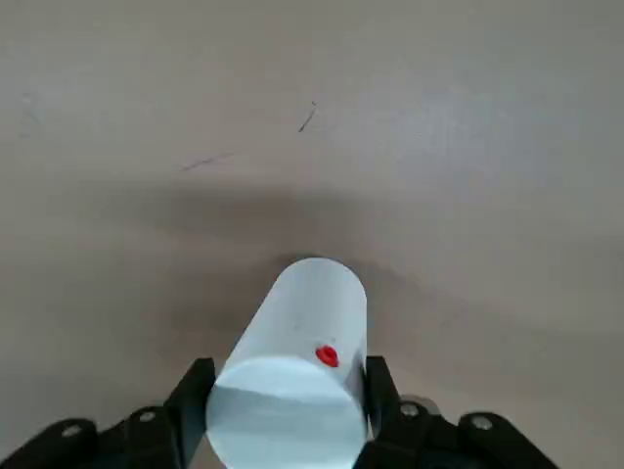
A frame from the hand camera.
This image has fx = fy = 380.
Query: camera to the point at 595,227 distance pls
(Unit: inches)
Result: 9.3 in
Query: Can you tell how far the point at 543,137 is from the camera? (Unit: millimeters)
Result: 230 mm
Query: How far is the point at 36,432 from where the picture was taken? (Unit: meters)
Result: 0.300 m
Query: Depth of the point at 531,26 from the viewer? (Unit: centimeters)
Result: 22.1 cm
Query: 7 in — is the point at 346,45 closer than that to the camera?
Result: no
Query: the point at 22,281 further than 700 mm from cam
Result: no
